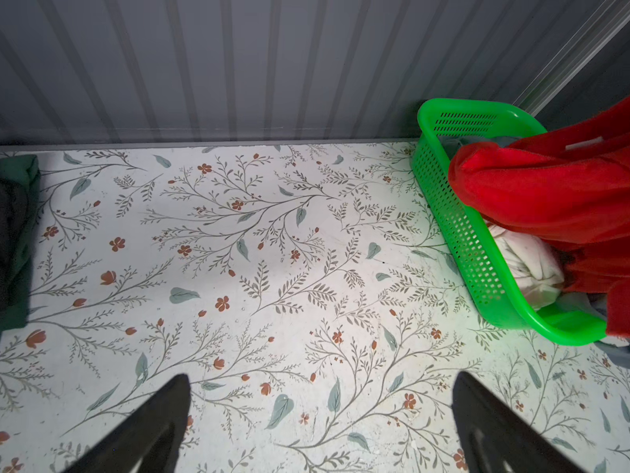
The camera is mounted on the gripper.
How far is the red cloth near (x=607, y=198) from me, looking through this camera? Round it. Say it as you would aloud.
Answer:
Twenty-four centimetres
Relative to my gripper, is the red cloth near (x=607, y=198) on the left or the right?
Answer:
Right
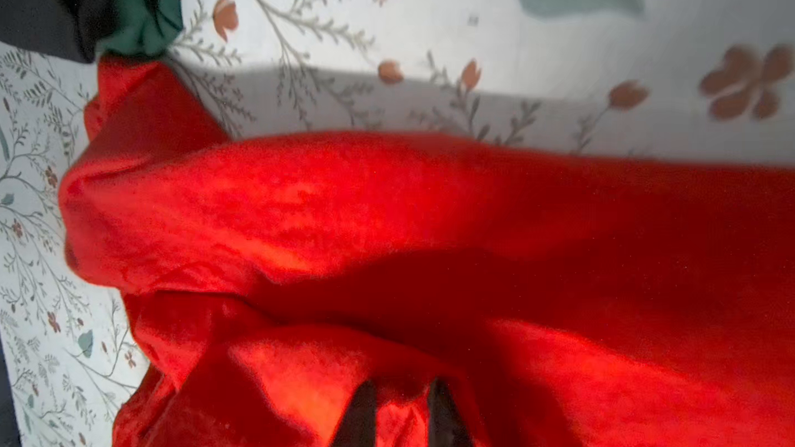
How far is the red cloth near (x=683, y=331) from me, looking through this camera? Round it. Say it as you would aloud.
Answer:
Eight centimetres
Relative to my gripper, is the red cloth on the left or the right?
Answer:
Right
